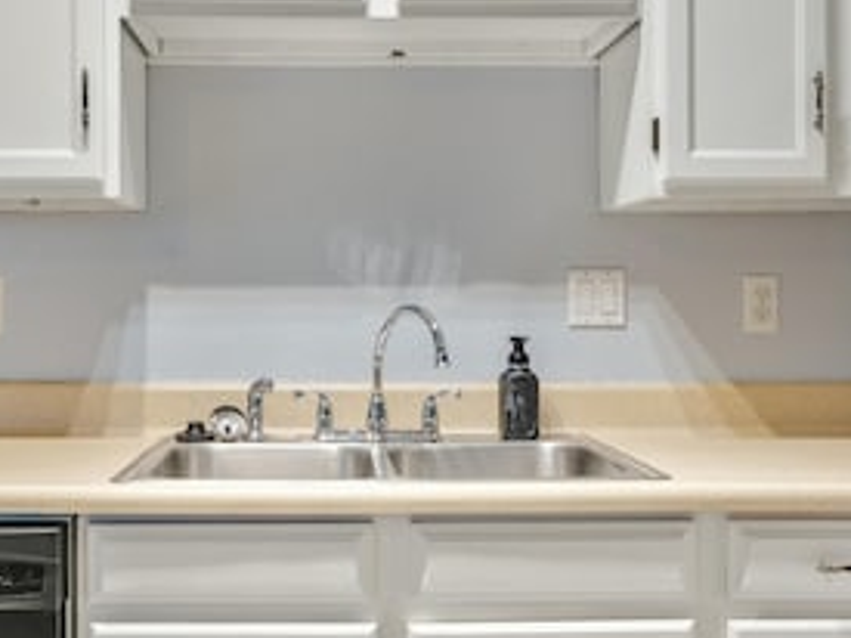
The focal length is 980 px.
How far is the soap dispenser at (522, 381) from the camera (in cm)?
186.5
